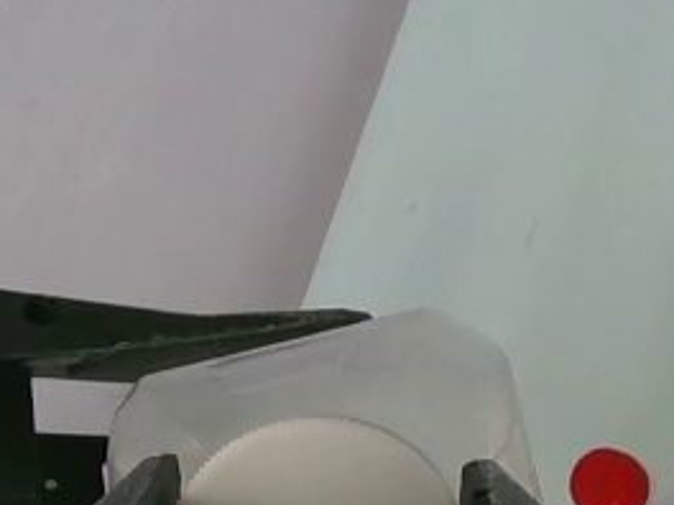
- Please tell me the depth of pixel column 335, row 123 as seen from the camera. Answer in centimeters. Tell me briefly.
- Depth: 100.5 centimetres.
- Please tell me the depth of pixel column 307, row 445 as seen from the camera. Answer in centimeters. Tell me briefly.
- Depth: 12.4 centimetres.
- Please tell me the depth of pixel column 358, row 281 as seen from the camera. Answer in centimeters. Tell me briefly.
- Depth: 88.3 centimetres.
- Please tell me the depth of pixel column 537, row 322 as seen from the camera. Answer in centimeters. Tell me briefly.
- Depth: 71.0 centimetres.
